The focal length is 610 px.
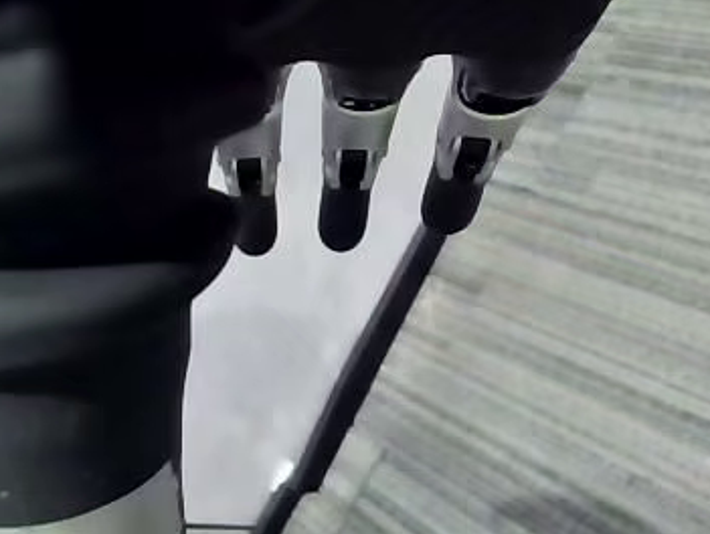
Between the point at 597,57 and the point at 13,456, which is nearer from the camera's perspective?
the point at 13,456

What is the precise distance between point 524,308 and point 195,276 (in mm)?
702

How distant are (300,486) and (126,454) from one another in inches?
29.12

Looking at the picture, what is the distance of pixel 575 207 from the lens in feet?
2.447

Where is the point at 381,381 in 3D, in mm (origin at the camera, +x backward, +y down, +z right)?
(-782, 146, 34)

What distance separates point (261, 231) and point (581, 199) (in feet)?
2.085

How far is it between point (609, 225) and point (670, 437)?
0.233 meters

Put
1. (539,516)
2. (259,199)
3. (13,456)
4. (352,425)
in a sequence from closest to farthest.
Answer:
(13,456), (259,199), (539,516), (352,425)

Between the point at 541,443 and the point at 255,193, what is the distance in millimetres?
584

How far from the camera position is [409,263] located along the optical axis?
795 mm

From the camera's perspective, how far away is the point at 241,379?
0.615 metres

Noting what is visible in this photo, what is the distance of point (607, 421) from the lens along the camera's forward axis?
64.1cm

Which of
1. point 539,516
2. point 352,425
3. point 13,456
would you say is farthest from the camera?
point 352,425

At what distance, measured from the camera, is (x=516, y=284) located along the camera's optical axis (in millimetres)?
744

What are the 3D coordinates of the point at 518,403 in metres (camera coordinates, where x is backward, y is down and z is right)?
(-0.689, 0.151, 0.178)

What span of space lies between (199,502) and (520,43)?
2.053 feet

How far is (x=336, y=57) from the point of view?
0.083m

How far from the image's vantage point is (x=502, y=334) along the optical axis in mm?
729

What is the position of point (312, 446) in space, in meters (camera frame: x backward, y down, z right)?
(-0.749, 0.225, -0.051)

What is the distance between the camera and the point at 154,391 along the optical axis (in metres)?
0.062

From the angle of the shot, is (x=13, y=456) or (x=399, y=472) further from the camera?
(x=399, y=472)

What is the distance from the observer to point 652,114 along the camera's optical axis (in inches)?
29.29

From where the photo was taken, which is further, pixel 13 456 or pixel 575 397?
pixel 575 397
